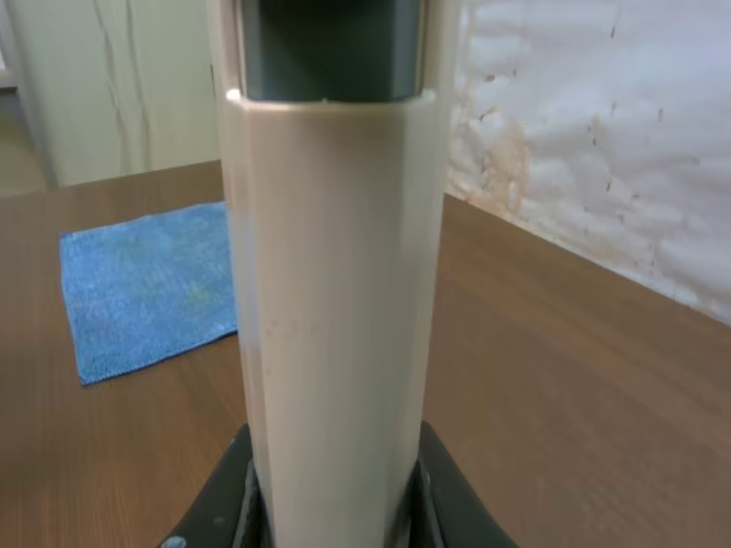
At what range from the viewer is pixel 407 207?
0.055 m

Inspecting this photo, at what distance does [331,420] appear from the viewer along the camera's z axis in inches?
2.44

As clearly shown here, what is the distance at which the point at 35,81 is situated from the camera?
1234mm

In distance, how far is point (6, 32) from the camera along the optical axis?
3.601 feet

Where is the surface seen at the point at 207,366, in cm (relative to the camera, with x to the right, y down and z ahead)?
(-12.5, 7.3, 38.6)

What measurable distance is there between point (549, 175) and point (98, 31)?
51.27 inches

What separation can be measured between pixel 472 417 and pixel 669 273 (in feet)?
0.882

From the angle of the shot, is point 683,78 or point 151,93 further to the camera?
point 151,93

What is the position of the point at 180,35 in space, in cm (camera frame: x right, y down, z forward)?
(-55.3, -71.1, 145.3)

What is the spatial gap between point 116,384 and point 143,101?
133.0 cm

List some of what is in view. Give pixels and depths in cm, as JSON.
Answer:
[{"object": "cloth", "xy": [148, 306], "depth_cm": 45.1}, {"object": "pipette", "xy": [335, 306], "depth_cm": 5.6}, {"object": "counter", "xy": [579, 426], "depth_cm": 34.3}]

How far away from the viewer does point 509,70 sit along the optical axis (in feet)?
1.911

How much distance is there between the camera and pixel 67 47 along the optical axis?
49.68 inches

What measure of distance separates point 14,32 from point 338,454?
4.902 feet

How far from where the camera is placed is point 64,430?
0.324m

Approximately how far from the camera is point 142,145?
1.499 metres

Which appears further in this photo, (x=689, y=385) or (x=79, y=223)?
(x=79, y=223)

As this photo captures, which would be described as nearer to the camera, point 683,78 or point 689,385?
point 689,385
